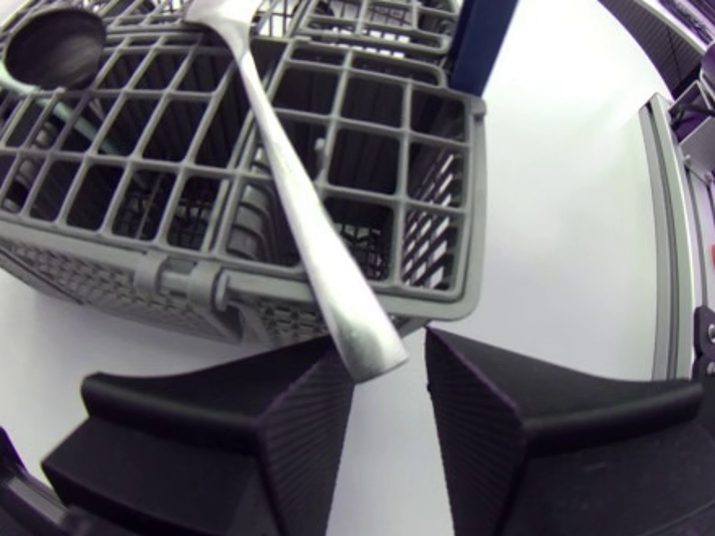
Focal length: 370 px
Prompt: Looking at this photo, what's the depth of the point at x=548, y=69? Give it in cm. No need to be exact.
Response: Roughly 31 cm

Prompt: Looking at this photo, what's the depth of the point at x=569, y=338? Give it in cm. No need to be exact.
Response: Roughly 20 cm

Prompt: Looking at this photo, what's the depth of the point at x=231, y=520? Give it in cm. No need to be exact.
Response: Roughly 3 cm

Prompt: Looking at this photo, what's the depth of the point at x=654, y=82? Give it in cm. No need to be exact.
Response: Roughly 37 cm

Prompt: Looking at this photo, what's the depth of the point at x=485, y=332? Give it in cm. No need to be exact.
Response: Roughly 20 cm

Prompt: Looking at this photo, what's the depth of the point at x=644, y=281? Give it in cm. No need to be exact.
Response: Roughly 23 cm

